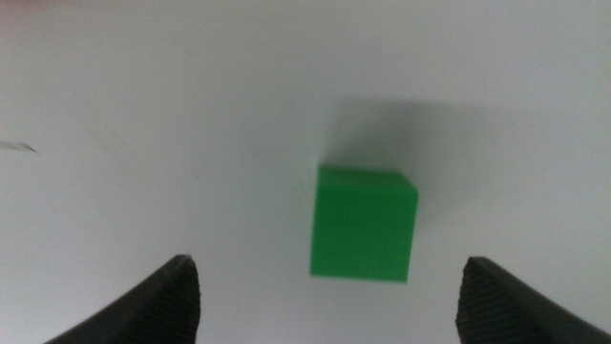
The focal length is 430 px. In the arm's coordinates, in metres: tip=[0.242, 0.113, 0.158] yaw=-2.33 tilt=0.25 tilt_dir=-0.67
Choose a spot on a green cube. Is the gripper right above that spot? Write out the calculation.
Green cube: pixel (364, 224)
Where the gripper would land: (322, 227)
Error right in the picture: about 0.019 m
Error up in the picture: about 0.002 m
Picture right, in the arm's axes = (cos(yaw), sin(yaw)) = (cos(-2.33), sin(-2.33)) = (-0.688, -0.725)
Picture up, in the arm's axes = (-sin(yaw), cos(yaw)) = (0.725, -0.688)
Move = error right * picture right + error up * picture up = 0.019 * (-0.688, -0.725) + 0.002 * (0.725, -0.688) = (-0.012, -0.015) m
Goal = tip + move = (0.242, 0.113) + (-0.012, -0.015) = (0.230, 0.098) m
Distance to move = sqrt((-0.012)^2 + (-0.015)^2) = 0.019 m
Lined up (within 0.02 m)? 0.019 < 0.02, so yes
